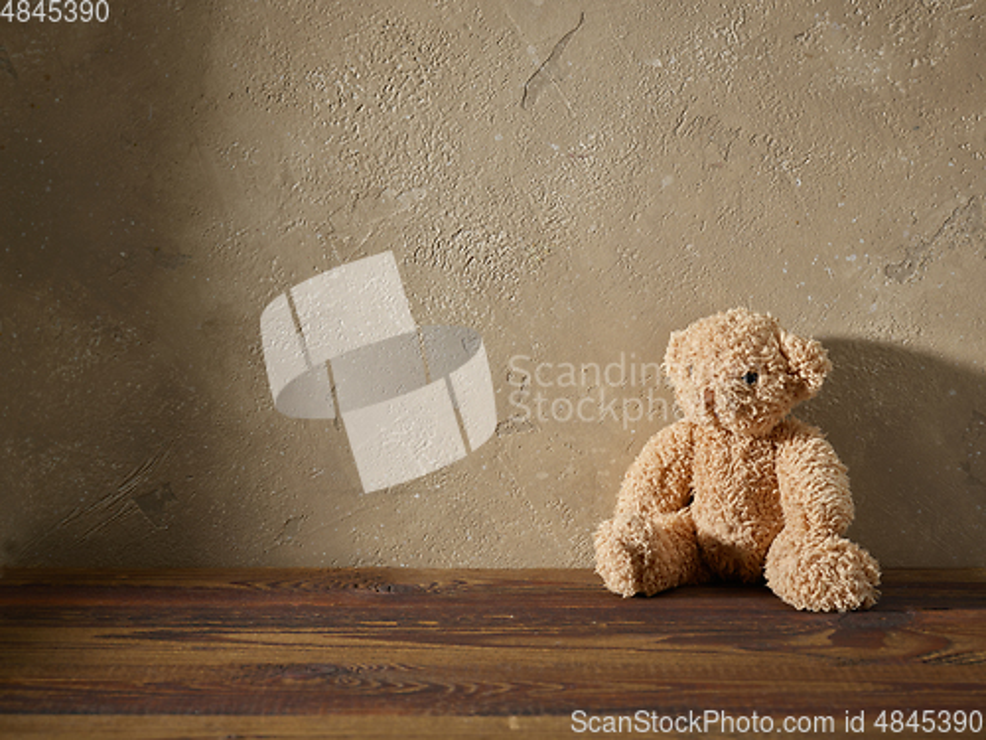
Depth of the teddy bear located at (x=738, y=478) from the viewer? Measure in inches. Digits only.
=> 30.6
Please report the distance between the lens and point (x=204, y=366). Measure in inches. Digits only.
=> 33.3
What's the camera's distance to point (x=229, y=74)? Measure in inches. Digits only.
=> 32.3
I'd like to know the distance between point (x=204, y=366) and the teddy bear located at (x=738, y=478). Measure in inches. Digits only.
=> 17.3
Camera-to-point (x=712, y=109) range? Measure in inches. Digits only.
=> 31.9
